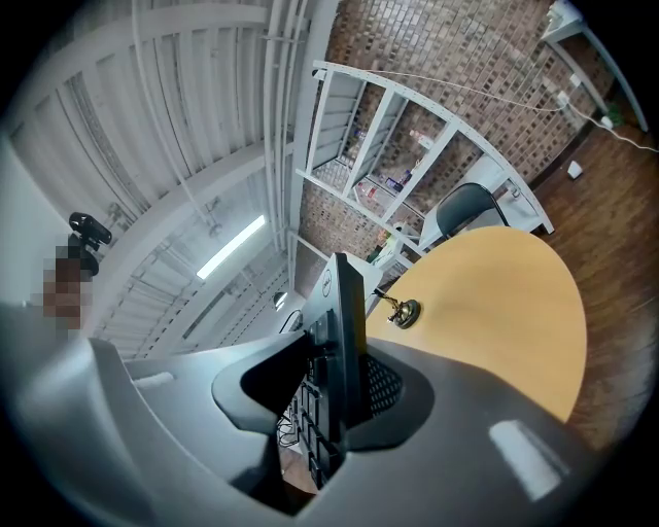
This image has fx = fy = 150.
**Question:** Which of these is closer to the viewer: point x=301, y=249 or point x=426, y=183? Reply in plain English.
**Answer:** Of point x=301, y=249 and point x=426, y=183, nearest the camera position is point x=426, y=183.

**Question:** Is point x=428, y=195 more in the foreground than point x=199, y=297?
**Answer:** yep

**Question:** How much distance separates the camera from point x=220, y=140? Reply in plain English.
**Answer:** From where the picture was taken, point x=220, y=140 is about 1.31 m away.

